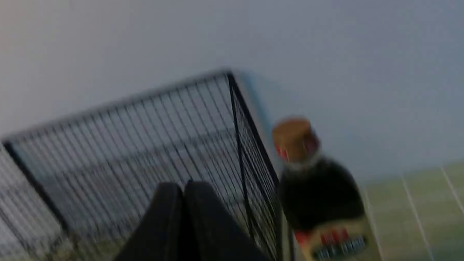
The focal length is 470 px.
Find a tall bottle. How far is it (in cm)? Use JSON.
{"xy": [318, 200], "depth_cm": 39.0}
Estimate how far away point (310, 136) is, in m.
0.394
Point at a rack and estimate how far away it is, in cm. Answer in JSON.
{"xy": [138, 144], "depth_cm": 66.4}
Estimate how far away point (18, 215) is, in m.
0.768
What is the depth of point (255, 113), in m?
0.610
